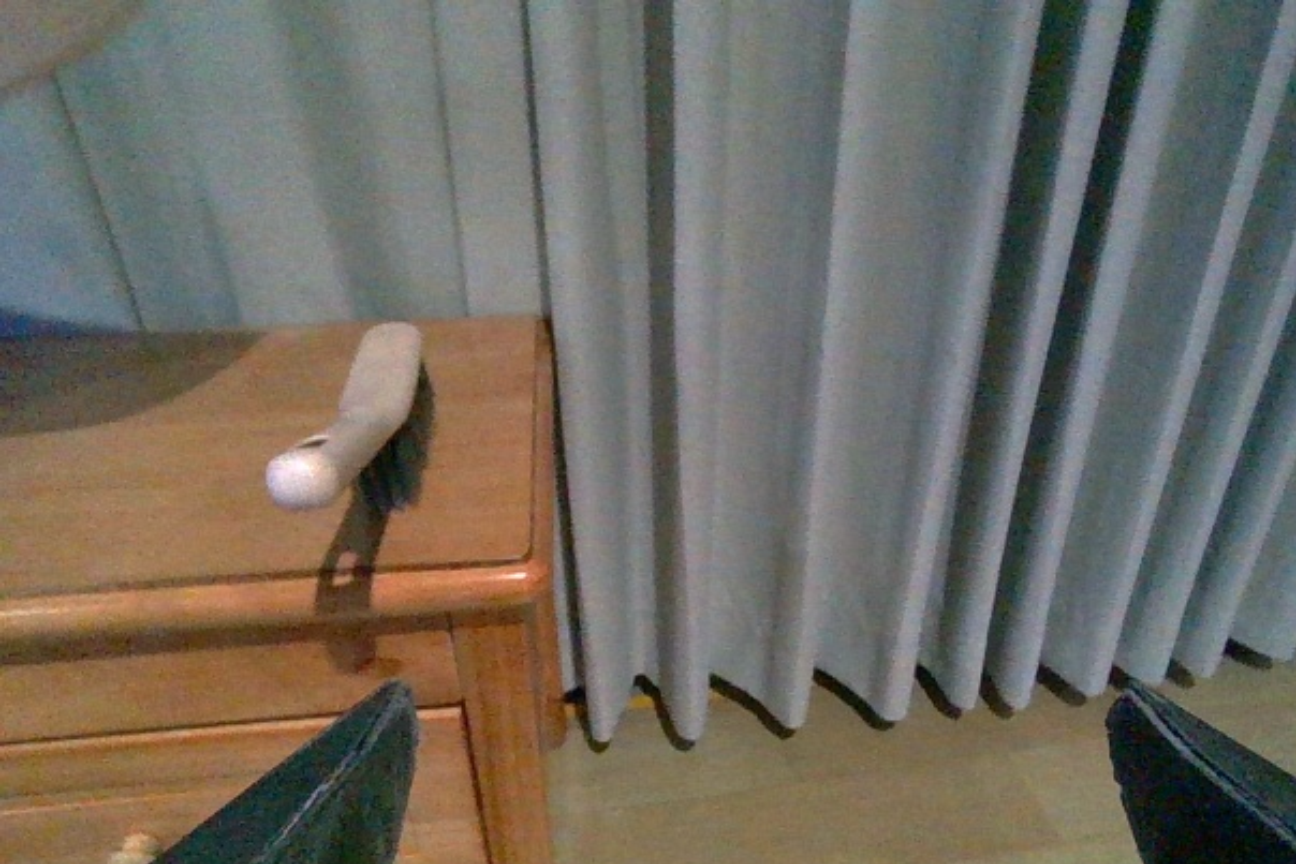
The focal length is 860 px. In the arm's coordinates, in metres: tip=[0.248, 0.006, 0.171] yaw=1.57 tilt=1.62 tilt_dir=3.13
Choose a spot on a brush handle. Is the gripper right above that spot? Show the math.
Brush handle: at (307, 477)
Going straight down, the gripper lands: below the picture
Gap right in the picture ≈ -0.175 m
Gap up in the picture ≈ 0.262 m
Picture right, in the arm's axes = (cos(yaw), sin(yaw)) = (cos(1.57), sin(1.57)) = (0.001, 1.000)
Picture up, in the arm's axes = (-sin(yaw), cos(yaw)) = (-1.000, 0.001)
Move = gap right × picture right + gap up × picture up = -0.175 × (0.001, 1.000) + 0.262 × (-1.000, 0.001) = (-0.262, -0.175) m
Target = tip + move = (0.248, 0.006) + (-0.262, -0.175) = (-0.014, -0.169) m
Length of the move = √((-0.262)² + (-0.175)²) = 0.315 m
Lined up (within 0.02 m)? 0.315 ≥ 0.02, so no
